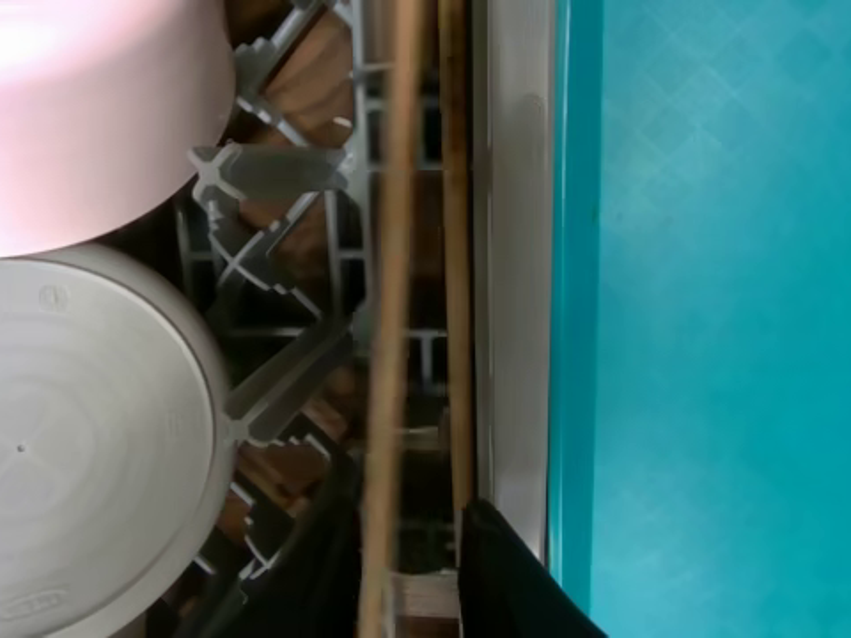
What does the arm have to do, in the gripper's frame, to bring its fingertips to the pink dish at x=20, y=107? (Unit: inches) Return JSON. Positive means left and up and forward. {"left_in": 2.7, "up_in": 2.4, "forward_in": 1.5}
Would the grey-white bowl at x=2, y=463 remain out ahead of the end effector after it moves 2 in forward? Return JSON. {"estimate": false}
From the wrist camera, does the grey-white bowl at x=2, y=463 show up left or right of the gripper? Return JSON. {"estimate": "left"}
